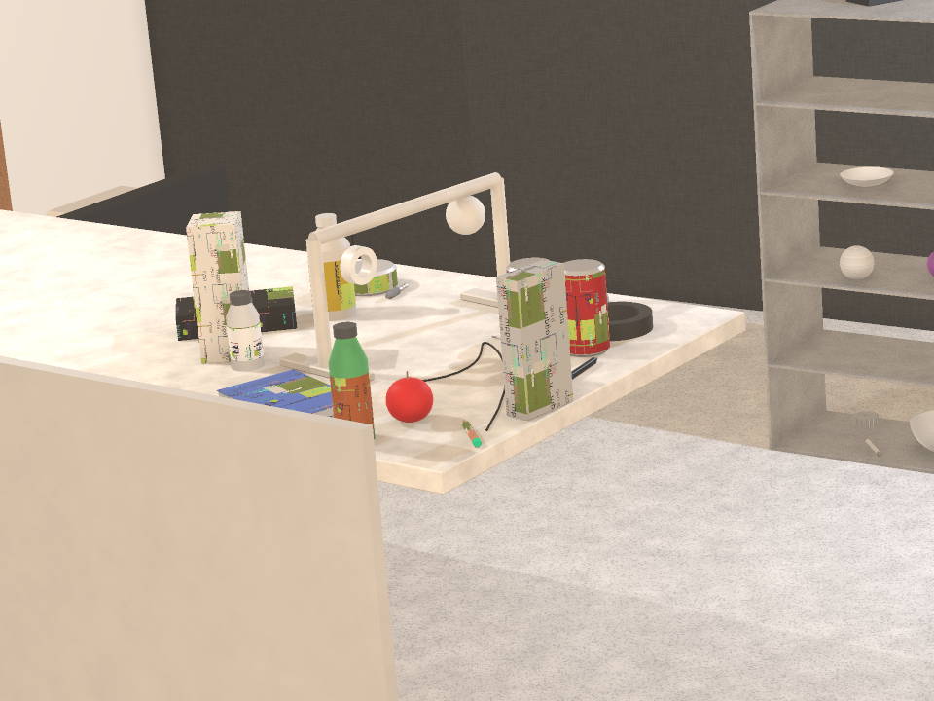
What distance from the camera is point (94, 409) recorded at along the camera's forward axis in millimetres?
3360

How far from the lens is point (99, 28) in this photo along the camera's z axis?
693.5 centimetres

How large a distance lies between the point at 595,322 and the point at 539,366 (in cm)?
23.7

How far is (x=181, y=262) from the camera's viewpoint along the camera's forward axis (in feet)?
13.91

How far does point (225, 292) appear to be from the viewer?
12.107ft

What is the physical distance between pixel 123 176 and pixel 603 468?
7.272 ft

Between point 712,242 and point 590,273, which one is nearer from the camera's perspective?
point 590,273

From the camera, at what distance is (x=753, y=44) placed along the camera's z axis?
16.777 feet

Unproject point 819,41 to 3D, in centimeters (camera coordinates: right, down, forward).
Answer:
(79.2, -69.3, 596.0)

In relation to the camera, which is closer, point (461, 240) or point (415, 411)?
point (415, 411)

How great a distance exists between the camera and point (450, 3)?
6.50 metres

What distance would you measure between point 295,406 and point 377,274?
21.13 inches

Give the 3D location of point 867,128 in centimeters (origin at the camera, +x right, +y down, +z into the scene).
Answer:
(89.8, -49.9, 595.7)

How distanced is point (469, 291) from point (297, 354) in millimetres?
343

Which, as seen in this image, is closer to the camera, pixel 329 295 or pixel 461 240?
pixel 329 295

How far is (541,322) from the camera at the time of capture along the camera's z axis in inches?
132.94

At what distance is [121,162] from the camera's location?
23.167 ft

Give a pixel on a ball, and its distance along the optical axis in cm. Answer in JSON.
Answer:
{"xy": [465, 215], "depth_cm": 375.6}
